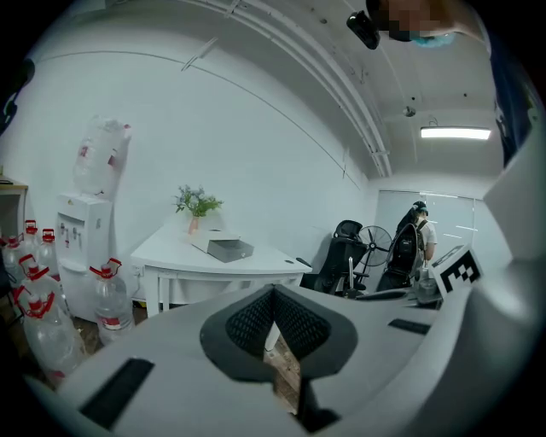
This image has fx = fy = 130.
More than 220 cm between the camera and point (372, 163)? Return a boolean.

true

What depth does the camera see point (297, 134) at, in cm? Number only.

140

distance camera point (336, 241)
Answer in cm. Number only.

109

Looking at this photo, what's the depth of point (281, 212), in cm? Number only.

138

